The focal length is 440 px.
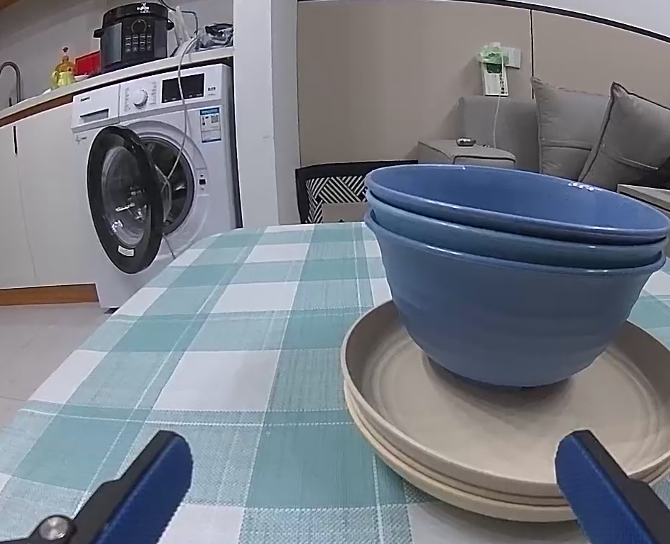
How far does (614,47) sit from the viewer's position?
158.0 centimetres

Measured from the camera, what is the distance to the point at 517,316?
169mm

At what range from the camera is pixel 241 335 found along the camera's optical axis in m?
0.346

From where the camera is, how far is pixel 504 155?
43.80 inches

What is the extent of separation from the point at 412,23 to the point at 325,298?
1.717m

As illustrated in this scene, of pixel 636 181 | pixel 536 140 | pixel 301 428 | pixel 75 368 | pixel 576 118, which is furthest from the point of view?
pixel 536 140

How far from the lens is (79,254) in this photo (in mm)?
1607

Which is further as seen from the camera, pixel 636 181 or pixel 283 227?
pixel 636 181

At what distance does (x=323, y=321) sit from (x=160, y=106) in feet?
4.074

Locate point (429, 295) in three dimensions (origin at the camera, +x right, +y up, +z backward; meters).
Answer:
(0.042, -0.010, -0.188)

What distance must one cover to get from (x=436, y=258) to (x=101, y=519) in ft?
0.486

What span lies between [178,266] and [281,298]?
0.648ft

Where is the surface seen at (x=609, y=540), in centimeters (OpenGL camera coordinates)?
(6.0, -5.9, -6.8)

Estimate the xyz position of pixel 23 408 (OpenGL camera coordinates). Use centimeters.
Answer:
(-23.2, -9.2, -24.7)

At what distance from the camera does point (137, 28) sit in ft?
4.280

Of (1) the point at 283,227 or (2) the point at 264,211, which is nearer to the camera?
(1) the point at 283,227

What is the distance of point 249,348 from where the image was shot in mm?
325

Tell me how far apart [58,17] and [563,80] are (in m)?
2.615

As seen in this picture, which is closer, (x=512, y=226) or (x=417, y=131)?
(x=512, y=226)

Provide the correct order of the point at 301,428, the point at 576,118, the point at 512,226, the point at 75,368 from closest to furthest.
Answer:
the point at 512,226, the point at 301,428, the point at 75,368, the point at 576,118

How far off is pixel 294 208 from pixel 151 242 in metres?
0.701

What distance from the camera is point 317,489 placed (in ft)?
0.617

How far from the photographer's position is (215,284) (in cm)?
46.7
